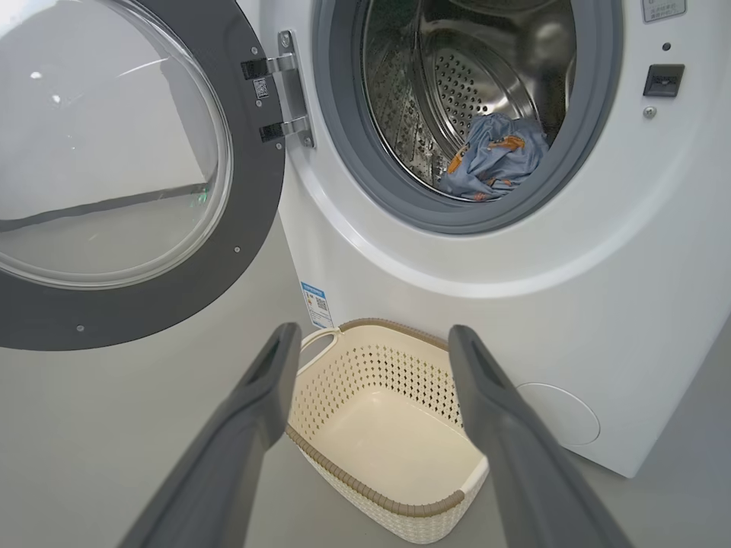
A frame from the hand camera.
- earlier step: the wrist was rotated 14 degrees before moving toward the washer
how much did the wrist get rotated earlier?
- 14 degrees
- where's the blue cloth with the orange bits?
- inside the washing machine drum
- How far into the scene is point (426, 77), counting from the camera? [cm] Tell me briefly.
- 66.4 cm from the camera.
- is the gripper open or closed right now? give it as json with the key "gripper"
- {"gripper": "open"}
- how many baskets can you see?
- there is one basket.
- Estimate the camera's range to point (96, 128). [cm] Answer in a sentence.
- It's 36.3 cm away.
- Depth of the steel drum at (485, 75) minus depth of point (300, 166)? [cm] Tell me briefly.
- About 8.4 cm further away.
